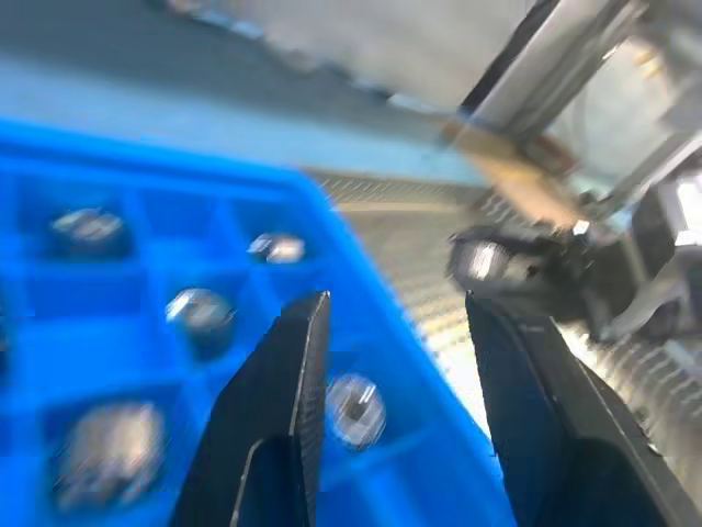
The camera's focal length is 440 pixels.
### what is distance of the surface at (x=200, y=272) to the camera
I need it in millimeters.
Depth: 210 millimeters.

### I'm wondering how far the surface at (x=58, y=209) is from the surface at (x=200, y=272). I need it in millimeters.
roughly 74 millimeters

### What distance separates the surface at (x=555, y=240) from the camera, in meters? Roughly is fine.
Looks like 0.26 meters.

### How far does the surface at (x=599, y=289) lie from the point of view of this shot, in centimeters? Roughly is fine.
Estimated at 24 centimeters.

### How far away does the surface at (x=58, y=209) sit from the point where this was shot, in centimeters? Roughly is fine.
Close to 21 centimeters.

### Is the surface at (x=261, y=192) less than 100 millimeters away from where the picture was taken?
No

